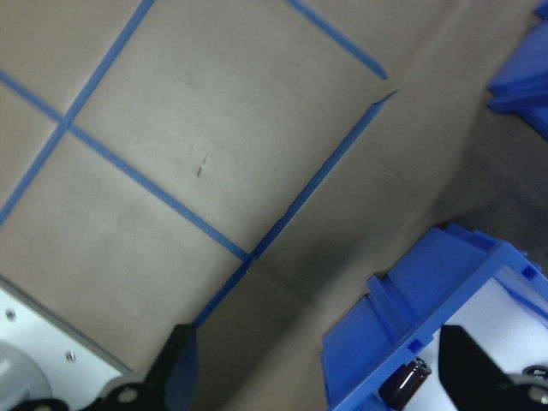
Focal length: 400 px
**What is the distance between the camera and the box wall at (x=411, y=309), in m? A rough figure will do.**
Around 0.33 metres.

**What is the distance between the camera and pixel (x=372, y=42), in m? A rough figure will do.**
Around 0.39 metres.

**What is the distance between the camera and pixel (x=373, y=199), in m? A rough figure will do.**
Around 0.41 metres.

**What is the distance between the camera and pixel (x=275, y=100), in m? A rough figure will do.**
Around 0.40 metres.

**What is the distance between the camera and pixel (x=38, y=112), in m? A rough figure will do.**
Around 0.40 metres.

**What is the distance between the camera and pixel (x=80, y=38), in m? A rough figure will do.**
Around 0.39 metres.

